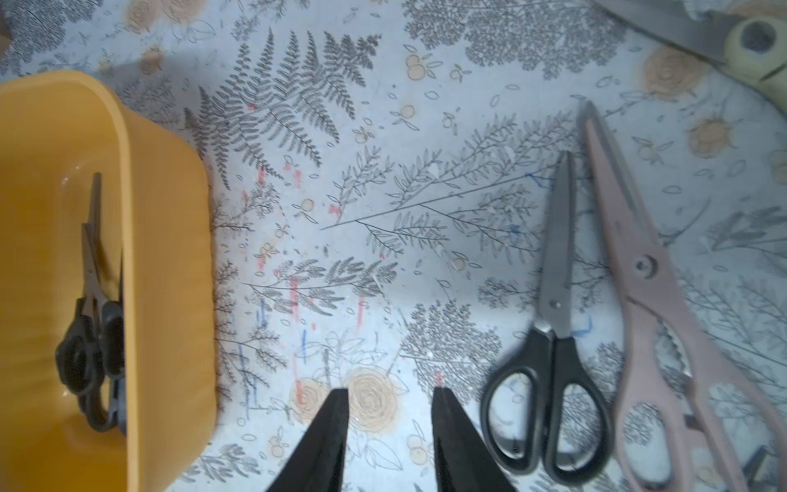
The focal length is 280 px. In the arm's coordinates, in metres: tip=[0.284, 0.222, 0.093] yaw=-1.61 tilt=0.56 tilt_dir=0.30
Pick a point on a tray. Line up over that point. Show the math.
Tray: pixel (170, 255)
Where the gripper would land: (417, 340)
Gap right in the image ~ -0.137 m
Gap up in the image ~ 0.048 m
Image right, in the arm's axes = (cos(yaw), sin(yaw)) = (cos(-1.61), sin(-1.61)) = (-0.039, -0.999)
Image up, in the arm's axes = (-sin(yaw), cos(yaw)) = (0.999, -0.039)
Move = gap right * image right + gap up * image up = -0.137 * (-0.039, -0.999) + 0.048 * (0.999, -0.039) = (0.053, 0.135) m
Goal = tip + move = (0.284, 0.222) + (0.053, 0.135) = (0.337, 0.357) m
Distance to move = sqrt(0.053**2 + 0.135**2) = 0.145 m
Lined up before the move (within 0.02 m)? 0.145 >= 0.02, so no
